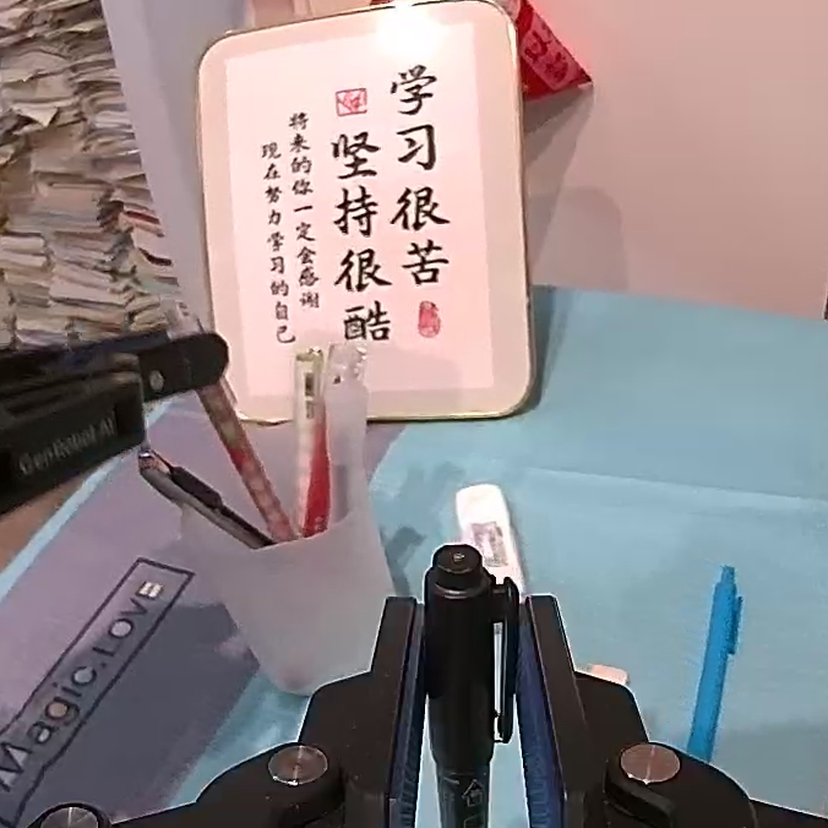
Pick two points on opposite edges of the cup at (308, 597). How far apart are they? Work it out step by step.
Physical span: about 6.6 cm
Opposite edges: (221, 603), (391, 593)
Span in the image = sqrt((391 - 221)^2 + (603 - 593)^2) = 170 px
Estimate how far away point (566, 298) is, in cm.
52.9
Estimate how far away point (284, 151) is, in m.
0.408
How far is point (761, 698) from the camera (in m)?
0.276
